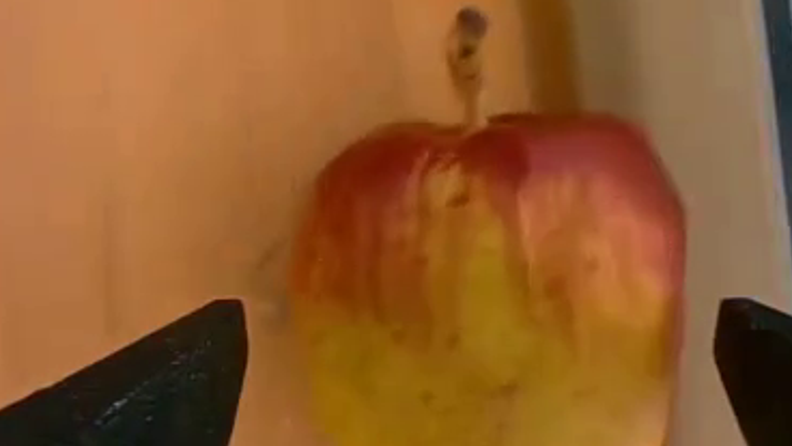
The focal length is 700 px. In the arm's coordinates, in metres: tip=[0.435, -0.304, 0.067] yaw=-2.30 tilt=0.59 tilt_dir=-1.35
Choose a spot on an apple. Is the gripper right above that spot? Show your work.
Apple: at (493, 341)
Going straight down, the gripper lands at: (489, 323)
Offset right in the picture ≈ -0.002 m
Offset up in the picture ≈ -0.003 m
Picture right, in the arm's axes = (cos(yaw), sin(yaw)) = (cos(-2.30), sin(-2.30)) = (-0.666, -0.746)
Picture up, in the arm's axes = (-sin(yaw), cos(yaw)) = (0.746, -0.666)
Move = offset right * picture right + offset up * picture up = -0.002 * (-0.666, -0.746) + (-0.003) * (0.746, -0.666) = (-0.001, 0.003) m
Goal = tip + move = (0.435, -0.304) + (-0.001, 0.003) = (0.434, -0.301) m
Distance to move = sqrt((-0.001)^2 + 0.003^2) = 0.003 m
Lined up (within 0.02 m)? 0.003 < 0.02, so yes
